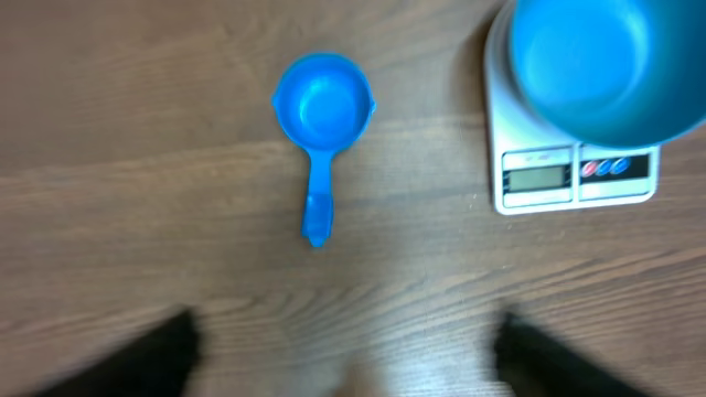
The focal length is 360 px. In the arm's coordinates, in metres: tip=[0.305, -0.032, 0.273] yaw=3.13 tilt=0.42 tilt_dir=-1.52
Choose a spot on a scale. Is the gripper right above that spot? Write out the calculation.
Scale: at (557, 174)
Spot straight below the gripper: (361, 222)
Gap right in the image ~ 0.189 m
Gap up in the image ~ 0.050 m
Image right, in the arm's axes = (cos(yaw), sin(yaw)) = (cos(3.13), sin(3.13)) = (-1.000, 0.012)
Image up, in the arm's axes = (-sin(yaw), cos(yaw)) = (-0.012, -1.000)
Move = gap right * image right + gap up * image up = 0.189 * (-1.000, 0.012) + 0.050 * (-0.012, -1.000) = (-0.190, -0.048) m
Goal = tip + move = (0.305, -0.032) + (-0.190, -0.048) = (0.115, -0.080) m
Distance to move = sqrt((-0.190)**2 + (-0.048)**2) = 0.196 m
Lined up (within 0.02 m)? 0.196 >= 0.02, so no
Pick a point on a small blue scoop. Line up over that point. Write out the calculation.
Small blue scoop: at (322, 99)
Spot straight below the gripper: (361, 222)
Gap right in the image ~ -0.040 m
Gap up in the image ~ 0.125 m
Image right, in the arm's axes = (cos(yaw), sin(yaw)) = (cos(3.13), sin(3.13)) = (-1.000, 0.012)
Image up, in the arm's axes = (-sin(yaw), cos(yaw)) = (-0.012, -1.000)
Move = gap right * image right + gap up * image up = -0.040 * (-1.000, 0.012) + 0.125 * (-0.012, -1.000) = (0.038, -0.125) m
Goal = tip + move = (0.305, -0.032) + (0.038, -0.125) = (0.343, -0.157) m
Distance to move = sqrt(0.038**2 + (-0.125)**2) = 0.131 m
Lined up before moving (within 0.02 m)? 0.131 >= 0.02, so no
